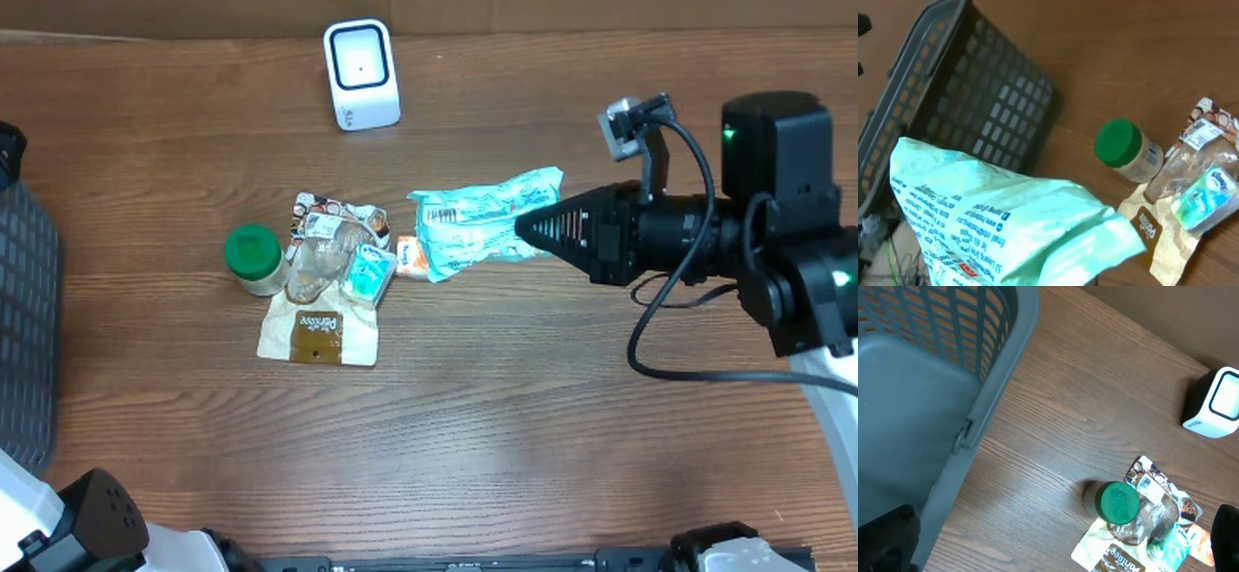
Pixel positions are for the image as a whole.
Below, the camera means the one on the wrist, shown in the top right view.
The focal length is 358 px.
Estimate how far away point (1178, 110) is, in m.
0.532
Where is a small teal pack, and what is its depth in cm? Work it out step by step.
Pixel: (1209, 199)
Edges: (1182, 228), (1233, 180)
Size in pixels = sqrt((1233 - 1182)^2 + (228 - 180)^2) = 70 px
Physical size ≈ 7.5 cm
Depth = focal length * physical size / size in pixels = 358 * 7.5 / 70 = 38.4 cm
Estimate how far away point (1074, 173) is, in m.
0.648
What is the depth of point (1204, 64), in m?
0.526
